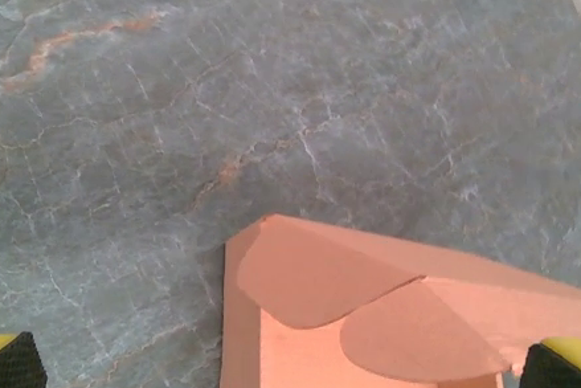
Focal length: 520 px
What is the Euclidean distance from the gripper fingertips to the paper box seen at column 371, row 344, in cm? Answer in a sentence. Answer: The Euclidean distance from the gripper fingertips to the paper box seen at column 371, row 344 is 7.5 cm.
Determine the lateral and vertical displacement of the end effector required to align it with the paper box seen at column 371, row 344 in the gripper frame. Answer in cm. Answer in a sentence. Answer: Move the gripper 2.7 cm to the right and 4.7 cm down.
